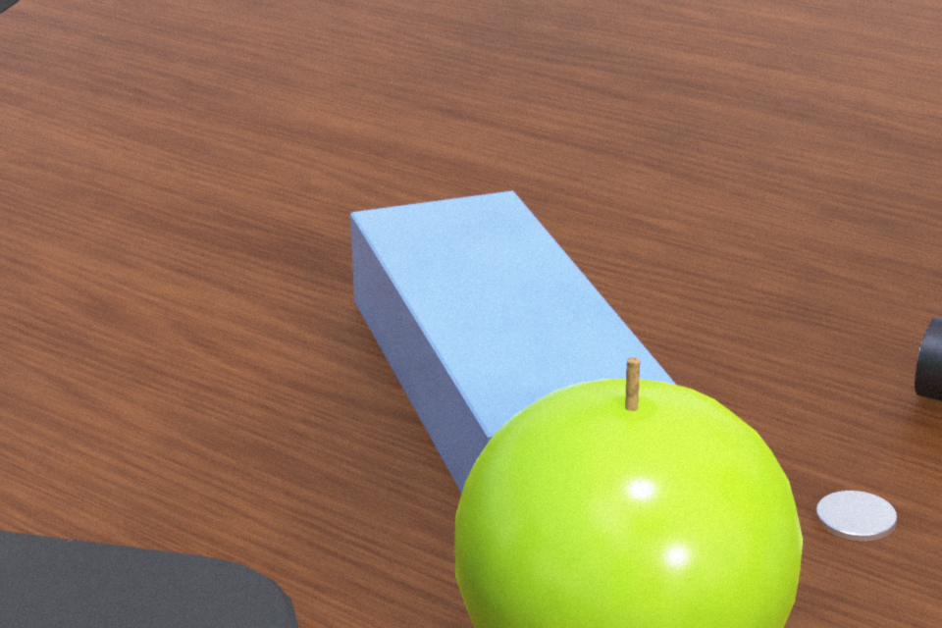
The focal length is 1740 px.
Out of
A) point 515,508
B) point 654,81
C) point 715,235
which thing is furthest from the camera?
point 654,81

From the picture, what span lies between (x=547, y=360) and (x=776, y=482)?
0.097m

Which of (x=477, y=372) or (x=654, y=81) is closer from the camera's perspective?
(x=477, y=372)

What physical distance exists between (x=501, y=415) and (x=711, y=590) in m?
0.092

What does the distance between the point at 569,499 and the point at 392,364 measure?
0.158m

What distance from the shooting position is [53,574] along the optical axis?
1.215ft

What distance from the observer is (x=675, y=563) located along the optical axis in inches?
12.14

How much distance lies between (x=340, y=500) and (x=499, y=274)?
0.079 metres

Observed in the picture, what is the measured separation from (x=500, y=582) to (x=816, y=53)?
1.394 ft

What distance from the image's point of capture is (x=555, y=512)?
12.33 inches

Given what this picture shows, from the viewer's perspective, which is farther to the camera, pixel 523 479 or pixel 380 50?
pixel 380 50

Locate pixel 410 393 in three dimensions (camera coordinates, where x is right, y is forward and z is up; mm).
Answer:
(-16, 450, -21)

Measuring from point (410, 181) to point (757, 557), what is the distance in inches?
11.43

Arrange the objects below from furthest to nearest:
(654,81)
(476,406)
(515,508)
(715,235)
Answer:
(654,81)
(715,235)
(476,406)
(515,508)

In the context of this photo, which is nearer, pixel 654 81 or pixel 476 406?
pixel 476 406

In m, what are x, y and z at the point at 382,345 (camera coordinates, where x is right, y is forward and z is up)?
(-0.024, 0.475, -0.009)

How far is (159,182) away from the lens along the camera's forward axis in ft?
1.915

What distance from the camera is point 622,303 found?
0.501 meters

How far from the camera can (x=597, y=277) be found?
20.35 inches

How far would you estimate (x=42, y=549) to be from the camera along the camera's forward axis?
14.91 inches

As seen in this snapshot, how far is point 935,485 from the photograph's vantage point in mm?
416

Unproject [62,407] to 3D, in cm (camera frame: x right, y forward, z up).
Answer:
(-10.6, 45.2, -2.4)

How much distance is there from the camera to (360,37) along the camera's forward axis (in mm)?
716
